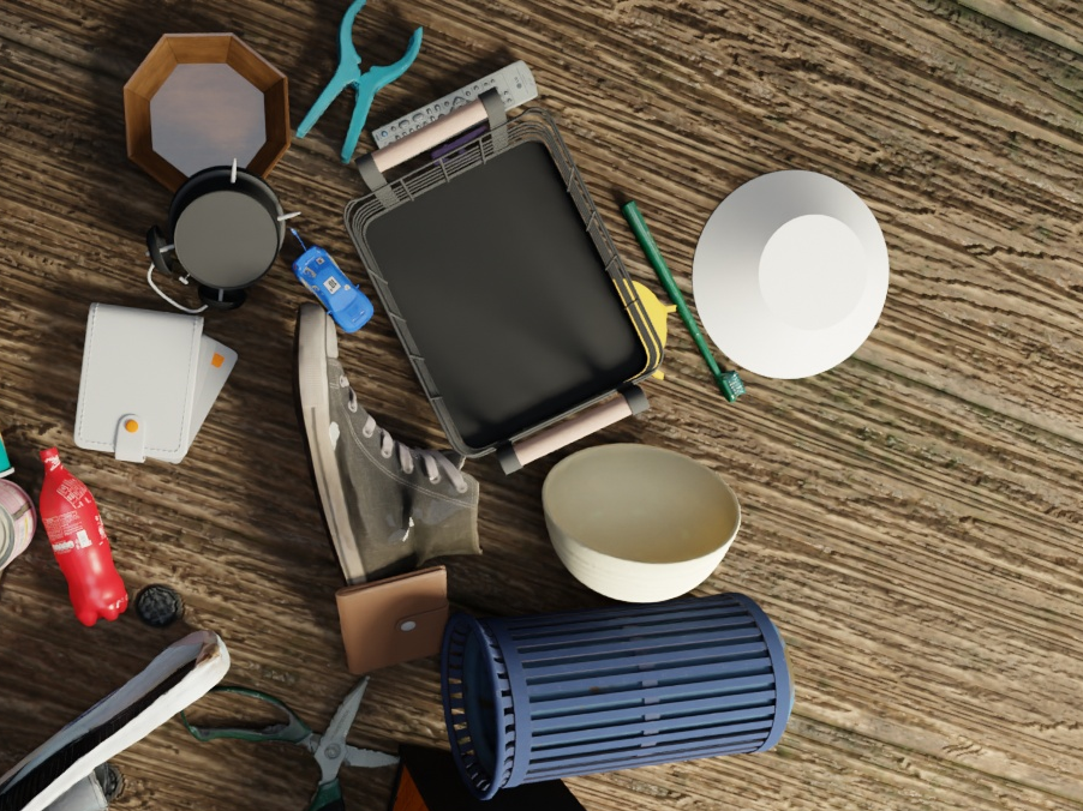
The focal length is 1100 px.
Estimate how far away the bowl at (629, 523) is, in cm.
87.3
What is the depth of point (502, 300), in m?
0.742
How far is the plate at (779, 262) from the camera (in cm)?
91.1
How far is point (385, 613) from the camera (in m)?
0.866
